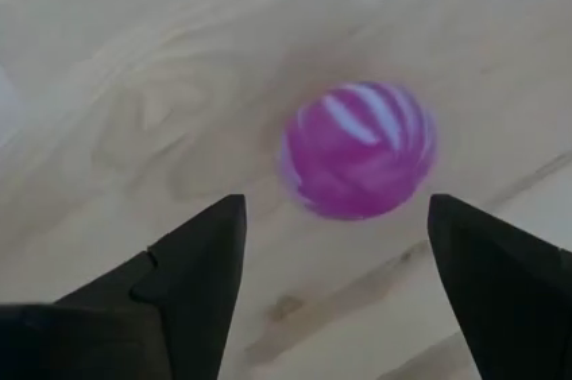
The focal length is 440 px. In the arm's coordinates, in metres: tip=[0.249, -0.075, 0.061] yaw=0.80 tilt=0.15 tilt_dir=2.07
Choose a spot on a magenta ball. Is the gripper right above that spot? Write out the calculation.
Magenta ball: at (358, 148)
Spot straight below the gripper: (330, 185)
Error right in the picture: about 0.008 m
Error up in the picture: about 0.012 m
Picture right, in the arm's axes = (cos(yaw), sin(yaw)) = (cos(0.80), sin(0.80)) = (0.697, 0.717)
Picture up, in the arm's axes = (-sin(yaw), cos(yaw)) = (-0.717, 0.697)
Move = error right * picture right + error up * picture up = 0.008 * (0.697, 0.717) + 0.012 * (-0.717, 0.697) = (-0.003, 0.014) m
Goal = tip + move = (0.249, -0.075) + (-0.003, 0.014) = (0.246, -0.061) m
Distance to move = sqrt((-0.003)^2 + 0.014^2) = 0.014 m
Lined up (within 0.02 m)? 0.014 < 0.02, so yes
